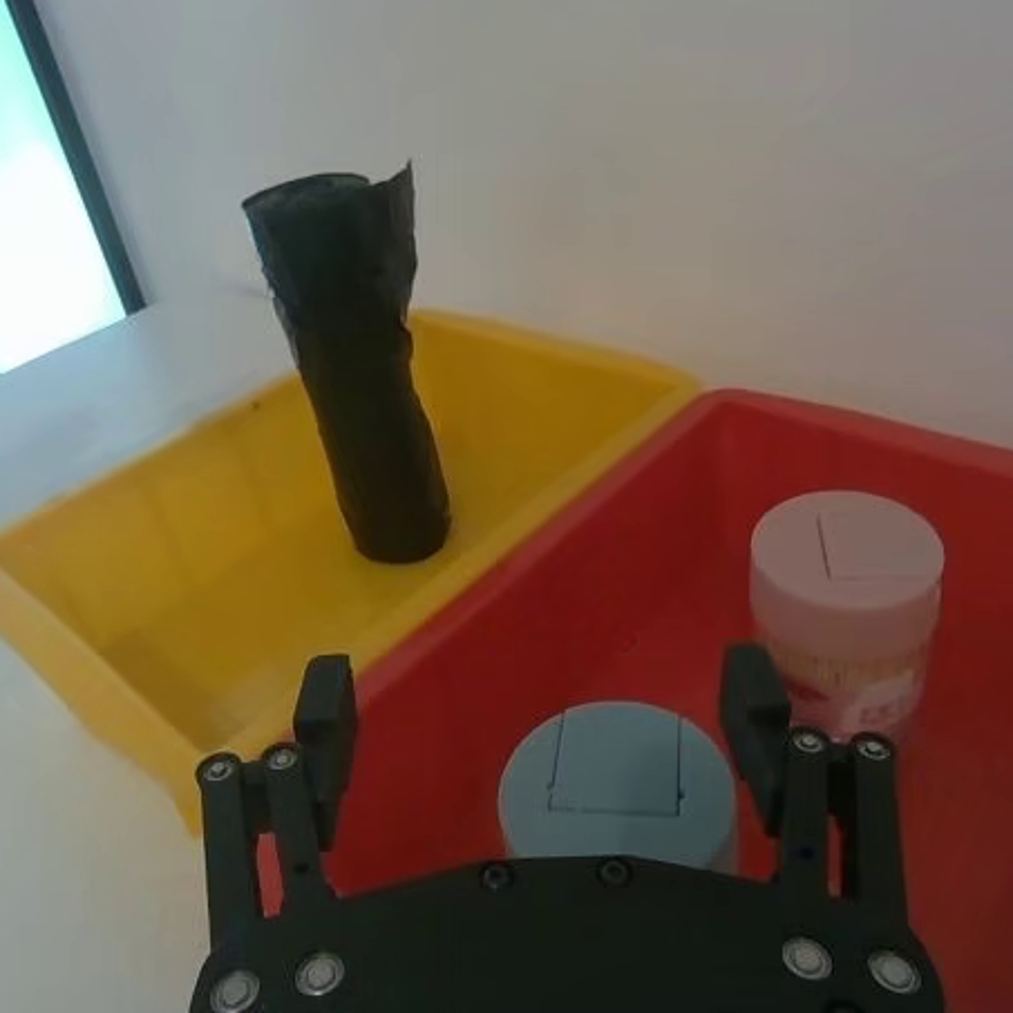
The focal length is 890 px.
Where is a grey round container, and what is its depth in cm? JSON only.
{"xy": [609, 779], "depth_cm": 18.7}
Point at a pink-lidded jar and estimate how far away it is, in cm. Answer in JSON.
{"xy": [846, 564], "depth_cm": 23.4}
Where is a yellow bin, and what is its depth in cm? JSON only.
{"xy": [171, 593], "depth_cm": 38.7}
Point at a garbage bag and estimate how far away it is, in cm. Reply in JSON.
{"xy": [334, 240], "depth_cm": 30.7}
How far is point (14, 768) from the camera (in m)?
0.325
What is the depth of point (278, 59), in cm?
55.5
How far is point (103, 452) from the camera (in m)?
0.519
